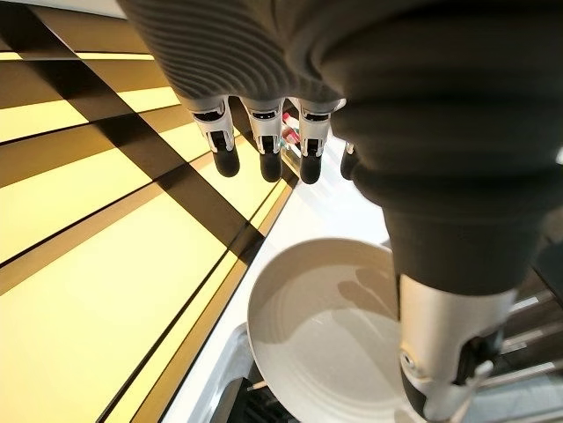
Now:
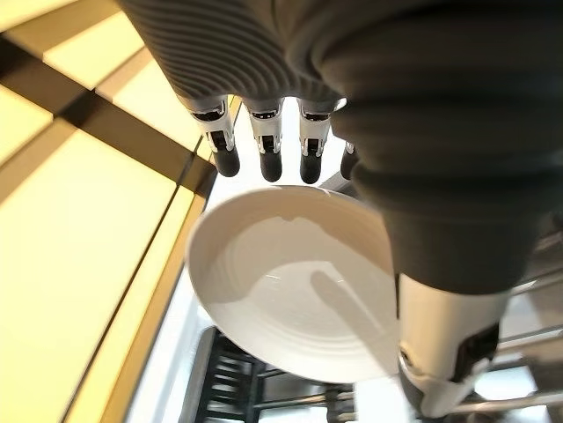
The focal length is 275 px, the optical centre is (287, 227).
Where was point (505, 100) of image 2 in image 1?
on the gripper
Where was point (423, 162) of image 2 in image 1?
on the gripper
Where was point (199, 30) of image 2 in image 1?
on the gripper
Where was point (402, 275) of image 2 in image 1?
on the gripper
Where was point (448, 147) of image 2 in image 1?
on the gripper
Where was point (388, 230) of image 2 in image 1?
on the gripper
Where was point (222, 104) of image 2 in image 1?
on the gripper
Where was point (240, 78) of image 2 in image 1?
on the gripper
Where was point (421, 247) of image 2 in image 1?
on the gripper
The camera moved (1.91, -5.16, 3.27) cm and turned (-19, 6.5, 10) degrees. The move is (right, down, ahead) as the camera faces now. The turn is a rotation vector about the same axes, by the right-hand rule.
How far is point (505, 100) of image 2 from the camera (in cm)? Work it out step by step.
Same point in image 1: it moves with the camera, so can't triangulate
Depth by eye ≈ 4.3 cm
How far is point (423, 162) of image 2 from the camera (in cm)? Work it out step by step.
Same point in image 1: it moves with the camera, so can't triangulate
Depth by eye ≈ 5.2 cm
